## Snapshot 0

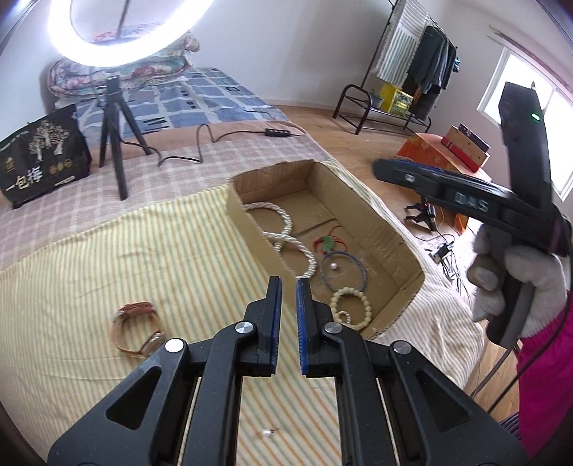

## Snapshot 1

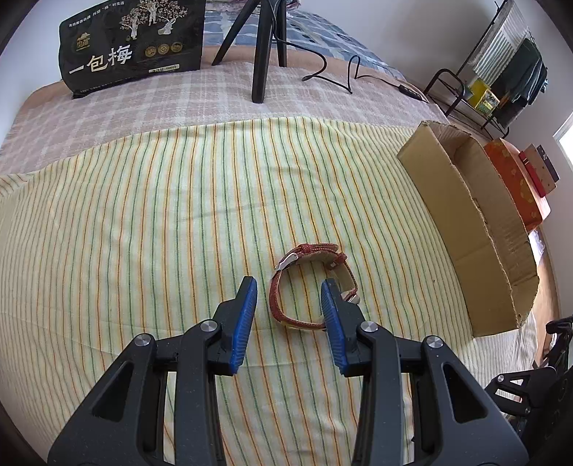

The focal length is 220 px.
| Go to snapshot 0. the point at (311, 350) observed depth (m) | 0.072 |
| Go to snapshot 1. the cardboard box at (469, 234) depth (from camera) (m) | 0.168 |
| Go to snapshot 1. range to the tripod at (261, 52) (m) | 0.204 |
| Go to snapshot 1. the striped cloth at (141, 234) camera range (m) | 0.137 |
